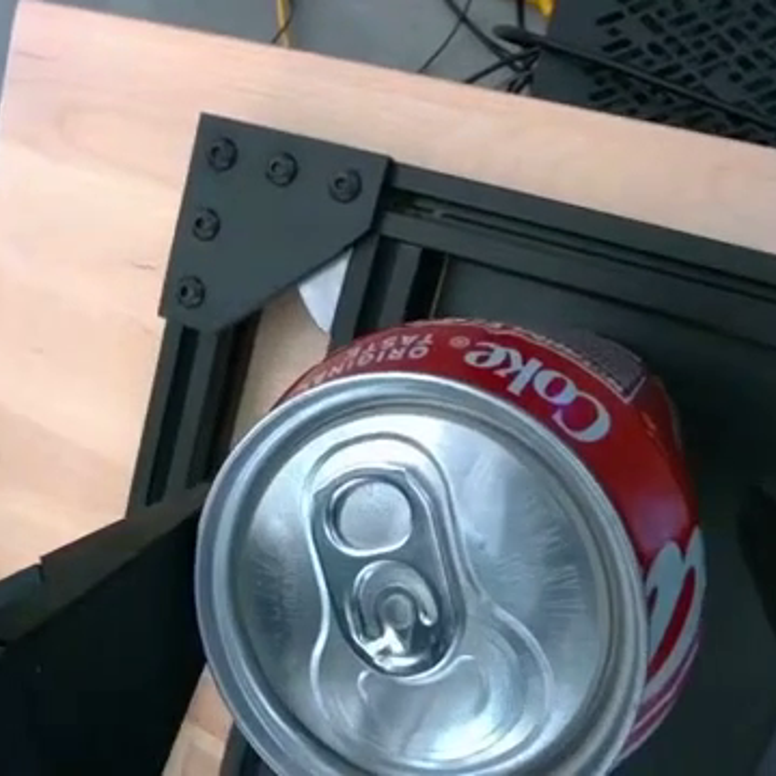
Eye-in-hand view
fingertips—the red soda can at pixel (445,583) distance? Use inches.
1.3 in
